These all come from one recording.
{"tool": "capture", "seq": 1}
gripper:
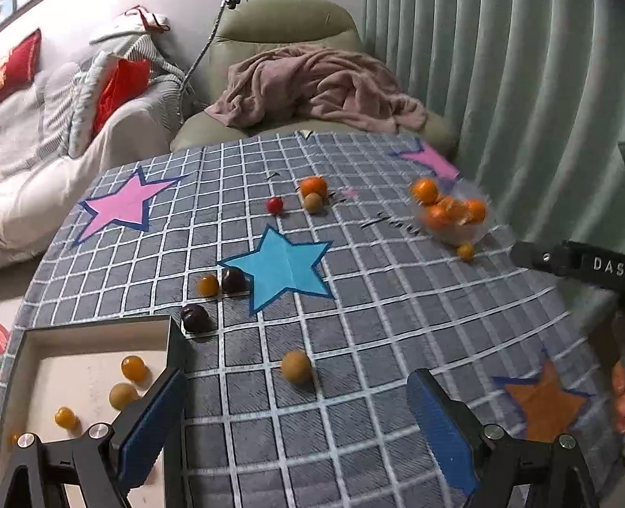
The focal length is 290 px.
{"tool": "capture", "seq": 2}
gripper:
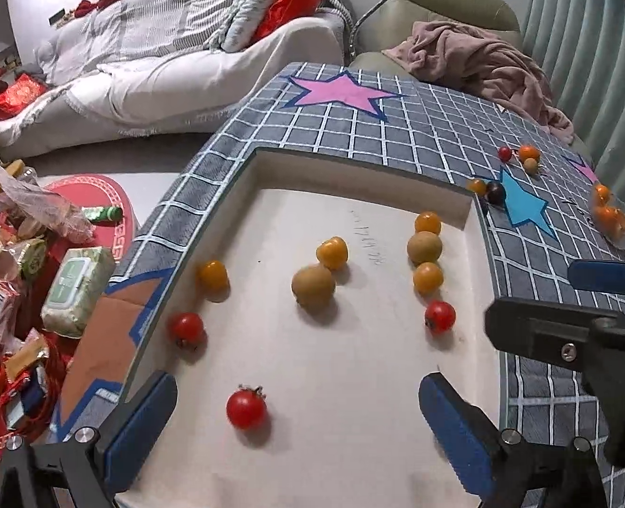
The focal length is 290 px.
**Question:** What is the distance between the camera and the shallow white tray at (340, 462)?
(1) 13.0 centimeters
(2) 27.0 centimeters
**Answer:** 1

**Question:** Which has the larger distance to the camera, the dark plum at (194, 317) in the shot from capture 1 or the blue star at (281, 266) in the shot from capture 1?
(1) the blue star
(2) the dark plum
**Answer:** 1

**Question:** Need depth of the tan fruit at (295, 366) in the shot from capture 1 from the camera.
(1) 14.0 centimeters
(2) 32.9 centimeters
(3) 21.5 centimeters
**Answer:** 3

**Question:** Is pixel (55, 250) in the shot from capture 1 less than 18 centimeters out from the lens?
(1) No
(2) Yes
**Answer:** 1

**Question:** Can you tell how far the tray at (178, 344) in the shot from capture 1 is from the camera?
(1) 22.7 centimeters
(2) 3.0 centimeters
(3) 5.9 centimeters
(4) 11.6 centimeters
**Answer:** 1

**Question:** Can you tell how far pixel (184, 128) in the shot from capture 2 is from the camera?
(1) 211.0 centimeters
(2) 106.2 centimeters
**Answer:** 2

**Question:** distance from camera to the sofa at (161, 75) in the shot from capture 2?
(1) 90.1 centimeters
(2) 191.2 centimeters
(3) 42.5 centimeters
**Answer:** 1

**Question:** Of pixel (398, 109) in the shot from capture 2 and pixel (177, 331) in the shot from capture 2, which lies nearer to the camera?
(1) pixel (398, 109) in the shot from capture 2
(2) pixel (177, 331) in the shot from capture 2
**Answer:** 2

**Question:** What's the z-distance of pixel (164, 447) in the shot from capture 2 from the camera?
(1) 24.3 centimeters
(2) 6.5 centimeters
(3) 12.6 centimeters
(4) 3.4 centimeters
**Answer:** 3

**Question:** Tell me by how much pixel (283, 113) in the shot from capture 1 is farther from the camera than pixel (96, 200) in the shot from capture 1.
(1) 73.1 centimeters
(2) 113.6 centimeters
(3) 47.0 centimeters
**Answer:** 3

